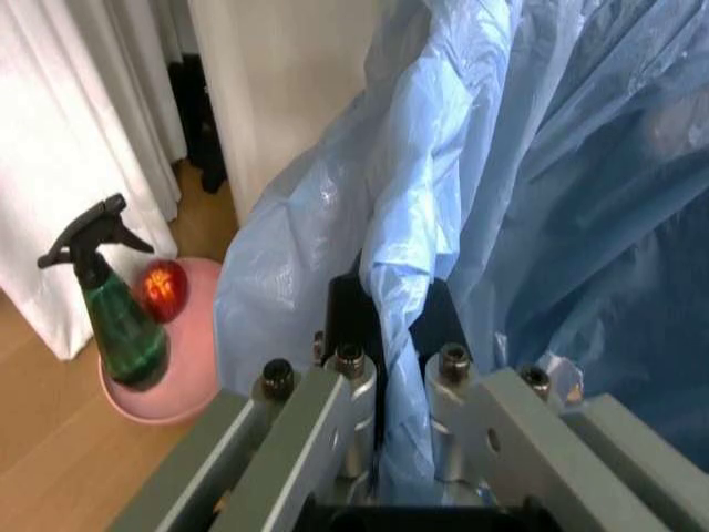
- What distance separates the spot at (x=152, y=264) from the camera? Measure in centimetres. Format: JSON
- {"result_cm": 51.8}
- Camera-wise, the spot at (x=332, y=394) or the spot at (x=315, y=187), which is closer? Format: JSON
- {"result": "spot at (x=332, y=394)"}
- Quick one: the spot at (x=599, y=493) nearer the lens than the spot at (x=347, y=133)? Format: JSON
- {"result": true}
